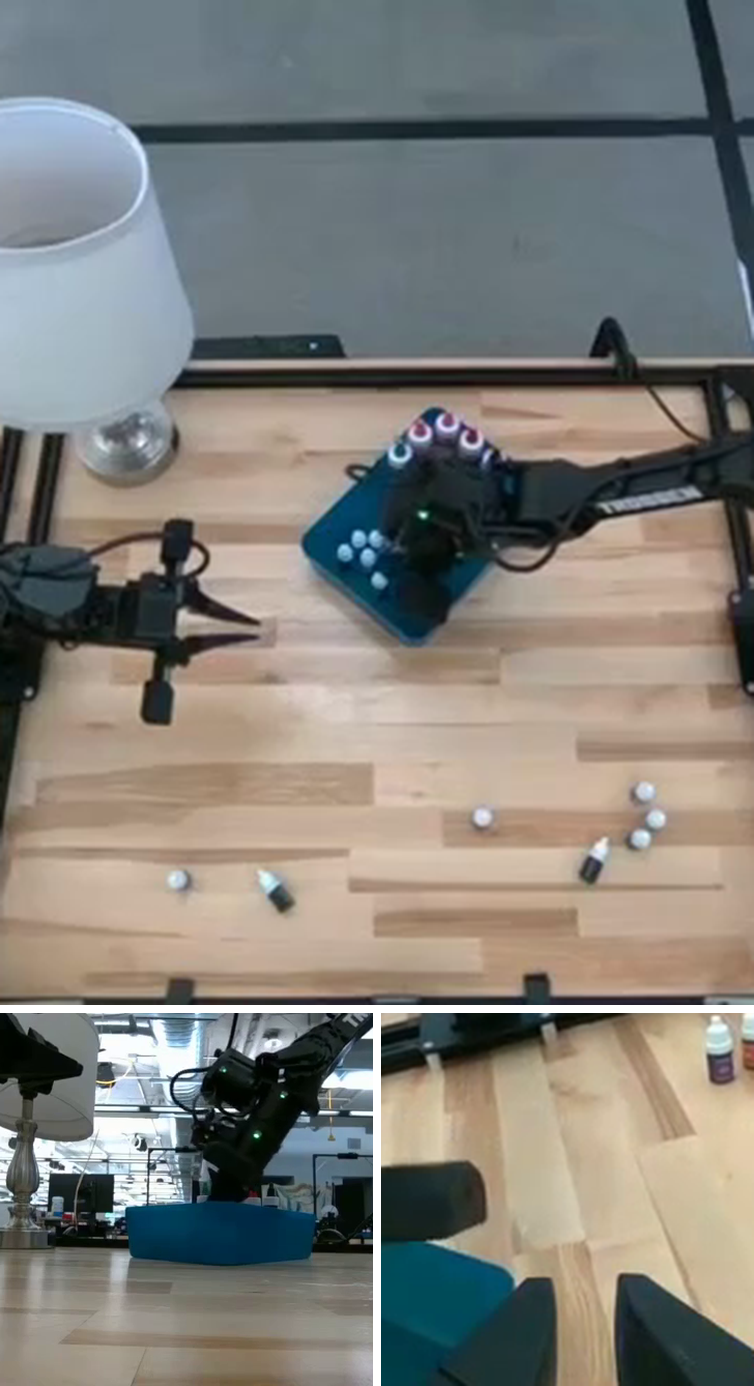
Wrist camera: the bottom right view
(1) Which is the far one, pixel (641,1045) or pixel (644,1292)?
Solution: Pixel (641,1045).
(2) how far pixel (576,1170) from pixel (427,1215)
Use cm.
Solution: About 23.3 centimetres.
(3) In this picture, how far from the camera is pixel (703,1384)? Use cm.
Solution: About 7.2 centimetres.
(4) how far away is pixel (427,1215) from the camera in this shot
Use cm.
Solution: About 26.2 centimetres.
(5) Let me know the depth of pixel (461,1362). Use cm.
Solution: About 7.6 centimetres.
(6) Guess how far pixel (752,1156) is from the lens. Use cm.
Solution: About 45.9 centimetres.
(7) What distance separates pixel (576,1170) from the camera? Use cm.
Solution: About 48.7 centimetres.
